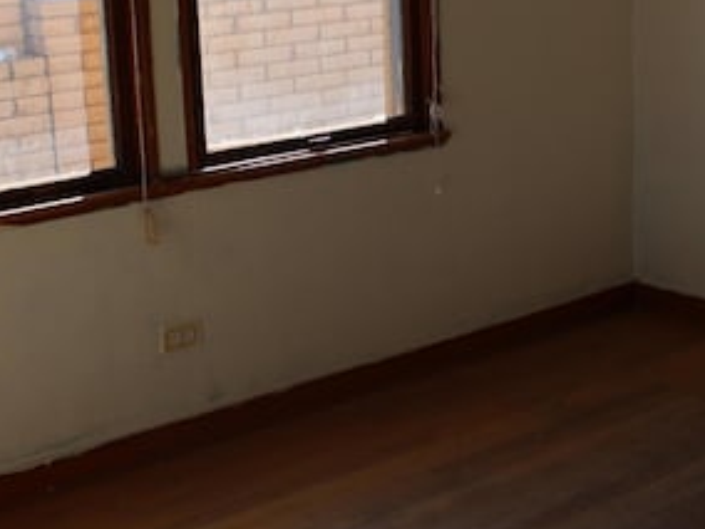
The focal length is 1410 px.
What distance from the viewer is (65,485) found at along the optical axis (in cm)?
379

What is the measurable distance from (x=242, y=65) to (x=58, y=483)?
1.26 m

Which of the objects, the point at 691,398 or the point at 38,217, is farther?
the point at 691,398

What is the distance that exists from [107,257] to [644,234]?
2.18 metres

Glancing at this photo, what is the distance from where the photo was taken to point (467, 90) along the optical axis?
4494 millimetres

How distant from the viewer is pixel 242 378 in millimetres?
4122

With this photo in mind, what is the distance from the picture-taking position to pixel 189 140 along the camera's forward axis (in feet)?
12.7

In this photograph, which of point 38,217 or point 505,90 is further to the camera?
point 505,90

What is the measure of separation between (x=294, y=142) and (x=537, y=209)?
3.46ft

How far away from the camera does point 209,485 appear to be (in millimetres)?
3802

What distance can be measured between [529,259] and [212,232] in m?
1.32

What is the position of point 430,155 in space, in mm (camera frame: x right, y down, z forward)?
(246, -345, 4428)

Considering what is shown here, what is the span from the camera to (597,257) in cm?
503

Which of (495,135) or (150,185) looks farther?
(495,135)

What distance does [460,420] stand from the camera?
4.18 meters

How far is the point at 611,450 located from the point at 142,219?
1.43 meters

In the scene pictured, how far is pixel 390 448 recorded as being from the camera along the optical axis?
13.1ft

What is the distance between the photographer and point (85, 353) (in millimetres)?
3771

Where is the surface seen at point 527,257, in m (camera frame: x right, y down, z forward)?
(0.60, -0.03, 4.81)

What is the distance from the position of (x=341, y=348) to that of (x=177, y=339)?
0.60 meters

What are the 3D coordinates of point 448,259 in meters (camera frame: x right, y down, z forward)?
(0.31, -0.02, 4.57)
